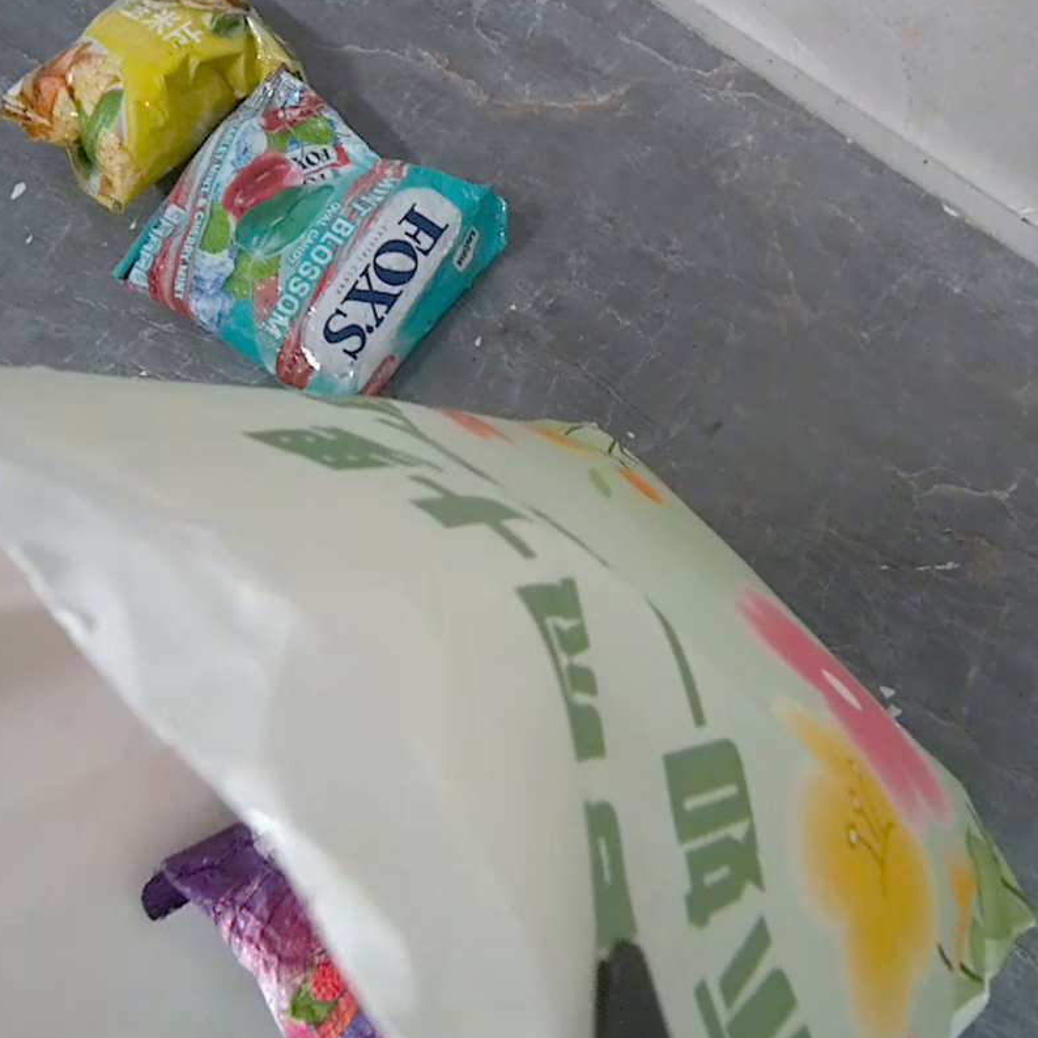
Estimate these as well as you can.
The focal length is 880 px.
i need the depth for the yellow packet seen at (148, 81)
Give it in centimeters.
41.7 centimeters
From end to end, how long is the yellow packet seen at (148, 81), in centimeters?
11.1 centimeters
